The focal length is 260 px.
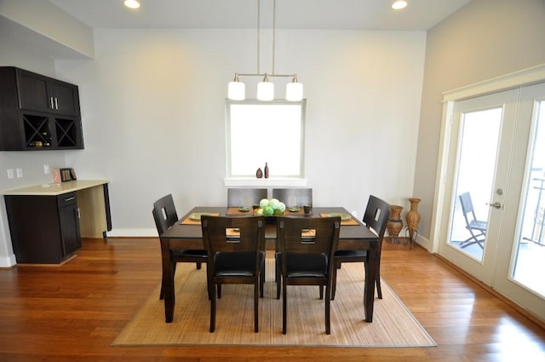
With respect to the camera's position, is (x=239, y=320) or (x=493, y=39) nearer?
(x=239, y=320)

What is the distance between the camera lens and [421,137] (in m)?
3.86

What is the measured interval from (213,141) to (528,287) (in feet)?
12.7

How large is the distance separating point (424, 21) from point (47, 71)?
520 cm

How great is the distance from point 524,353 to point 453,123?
2479 millimetres

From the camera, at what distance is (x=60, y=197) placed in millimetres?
3119

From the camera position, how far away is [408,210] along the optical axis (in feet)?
13.5

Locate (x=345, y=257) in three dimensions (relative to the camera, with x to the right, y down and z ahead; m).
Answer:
(0.65, 0.68, 2.32)

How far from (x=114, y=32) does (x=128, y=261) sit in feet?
10.5

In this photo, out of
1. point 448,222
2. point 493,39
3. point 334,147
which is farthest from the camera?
point 334,147

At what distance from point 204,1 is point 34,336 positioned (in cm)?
356

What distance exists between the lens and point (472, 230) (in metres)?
3.02

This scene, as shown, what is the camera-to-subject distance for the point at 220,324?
214 centimetres

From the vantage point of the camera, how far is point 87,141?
12.9 feet

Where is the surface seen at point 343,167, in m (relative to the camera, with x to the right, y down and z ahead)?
(1.10, -0.21, 4.02)

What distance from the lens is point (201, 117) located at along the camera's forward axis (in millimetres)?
3875

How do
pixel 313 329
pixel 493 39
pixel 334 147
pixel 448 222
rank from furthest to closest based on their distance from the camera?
1. pixel 334 147
2. pixel 448 222
3. pixel 493 39
4. pixel 313 329

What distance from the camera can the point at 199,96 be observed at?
3.83 metres

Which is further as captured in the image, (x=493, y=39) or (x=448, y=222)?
(x=448, y=222)

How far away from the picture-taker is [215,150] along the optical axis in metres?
3.95

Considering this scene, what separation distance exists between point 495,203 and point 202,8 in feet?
12.8

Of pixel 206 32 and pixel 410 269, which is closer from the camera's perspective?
pixel 410 269

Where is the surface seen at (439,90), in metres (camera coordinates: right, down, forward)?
(2.23, -1.20, 3.47)
